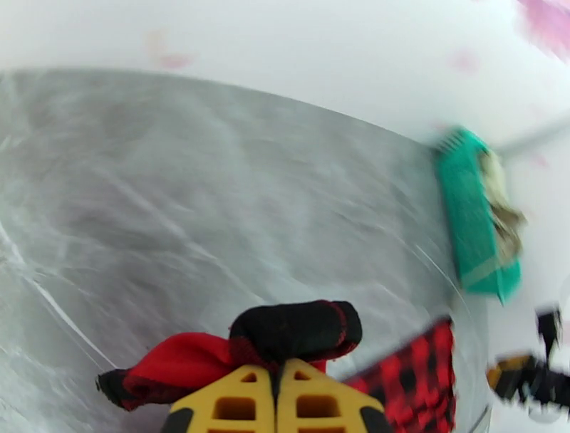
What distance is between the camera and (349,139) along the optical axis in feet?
1.36

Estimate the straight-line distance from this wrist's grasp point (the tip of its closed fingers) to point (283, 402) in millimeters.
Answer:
26

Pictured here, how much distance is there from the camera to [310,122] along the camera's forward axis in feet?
1.24

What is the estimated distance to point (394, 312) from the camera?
1.247ft

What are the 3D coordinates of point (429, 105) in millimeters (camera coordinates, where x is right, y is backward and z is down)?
(245, -404, -189)

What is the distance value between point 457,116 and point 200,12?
45.4 cm

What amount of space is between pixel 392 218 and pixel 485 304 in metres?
0.45

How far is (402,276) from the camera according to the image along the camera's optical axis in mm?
408

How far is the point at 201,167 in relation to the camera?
0.921 ft

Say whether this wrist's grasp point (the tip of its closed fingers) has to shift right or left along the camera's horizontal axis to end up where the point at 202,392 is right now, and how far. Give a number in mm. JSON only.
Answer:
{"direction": "left", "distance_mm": 22}

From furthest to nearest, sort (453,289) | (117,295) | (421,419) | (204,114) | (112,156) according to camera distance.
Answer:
(453,289) → (421,419) → (204,114) → (112,156) → (117,295)

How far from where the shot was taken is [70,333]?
0.18 meters

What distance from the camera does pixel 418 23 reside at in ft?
0.76

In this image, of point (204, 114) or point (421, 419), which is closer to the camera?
point (204, 114)

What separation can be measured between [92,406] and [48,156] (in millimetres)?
217

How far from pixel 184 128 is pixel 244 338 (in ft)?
0.81

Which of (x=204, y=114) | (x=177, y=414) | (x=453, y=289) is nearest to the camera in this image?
(x=177, y=414)

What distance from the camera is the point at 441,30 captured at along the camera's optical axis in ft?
0.78

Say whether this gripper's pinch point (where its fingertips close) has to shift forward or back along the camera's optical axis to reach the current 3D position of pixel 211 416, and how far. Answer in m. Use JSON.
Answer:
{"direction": "back", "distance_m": 0.032}

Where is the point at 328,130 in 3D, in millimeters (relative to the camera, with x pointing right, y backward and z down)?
(70, -393, -126)

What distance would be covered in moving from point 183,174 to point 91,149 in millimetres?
93

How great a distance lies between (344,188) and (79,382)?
1.204 ft

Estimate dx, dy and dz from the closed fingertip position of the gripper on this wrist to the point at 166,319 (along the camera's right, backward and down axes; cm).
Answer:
(-9.5, -13.9, 3.2)

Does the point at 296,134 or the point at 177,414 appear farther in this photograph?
the point at 296,134

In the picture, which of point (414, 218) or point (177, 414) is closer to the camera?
point (177, 414)

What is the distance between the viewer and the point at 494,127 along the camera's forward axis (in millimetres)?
478

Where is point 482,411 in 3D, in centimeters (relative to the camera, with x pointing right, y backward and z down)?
(56.2, -52.1, 51.5)
